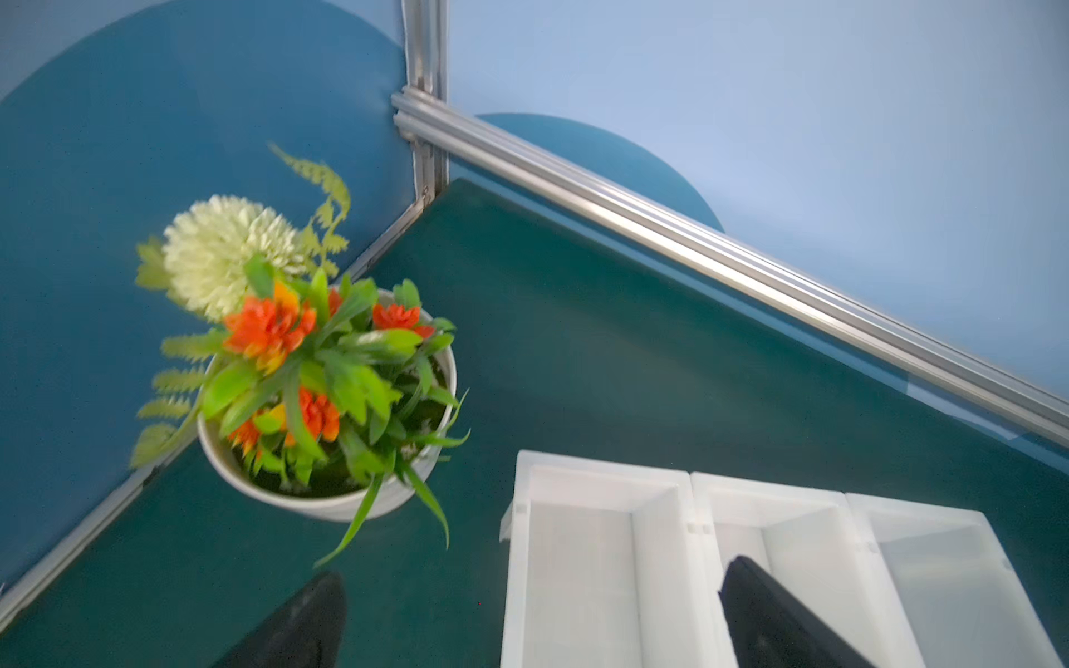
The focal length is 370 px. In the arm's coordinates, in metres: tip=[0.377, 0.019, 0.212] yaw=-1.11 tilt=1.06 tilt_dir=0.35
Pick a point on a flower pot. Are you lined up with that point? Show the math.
Flower pot: pixel (323, 497)
Spot straight below the gripper: (464, 614)
Error right in the image ≈ -0.080 m
Error up in the image ≈ 0.043 m
Image right, in the arm's axes = (cos(yaw), sin(yaw)) = (cos(-1.11), sin(-1.11)) = (0.445, -0.896)
Image up, in the arm's axes = (-sin(yaw), cos(yaw)) = (0.896, 0.445)
Move = error right · image right + error up · image up = -0.080 · (0.445, -0.896) + 0.043 · (0.896, 0.445) = (0.003, 0.091) m
New position = tip + move = (0.377, 0.019) + (0.003, 0.091) = (0.380, 0.110) m
Length of the move = √(0.003² + 0.091²) = 0.091 m
Lined up (within 0.02 m)? 0.091 ≥ 0.02, so no
